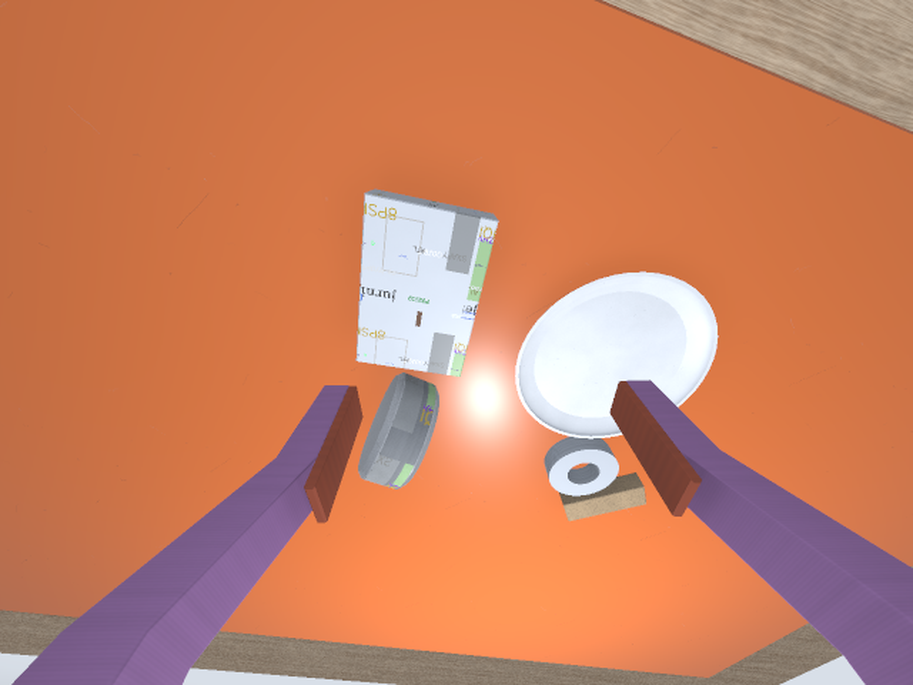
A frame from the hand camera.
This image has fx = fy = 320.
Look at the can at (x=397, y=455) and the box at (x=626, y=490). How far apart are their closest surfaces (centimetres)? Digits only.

19

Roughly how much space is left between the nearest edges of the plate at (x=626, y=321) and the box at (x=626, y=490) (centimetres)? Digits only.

8

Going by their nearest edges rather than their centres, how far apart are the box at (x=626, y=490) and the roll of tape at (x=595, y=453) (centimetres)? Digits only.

1

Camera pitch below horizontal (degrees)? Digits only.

60

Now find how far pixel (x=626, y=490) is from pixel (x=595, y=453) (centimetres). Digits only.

7

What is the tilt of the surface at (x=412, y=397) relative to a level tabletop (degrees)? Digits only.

78

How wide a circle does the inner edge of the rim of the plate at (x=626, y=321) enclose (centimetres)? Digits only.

16

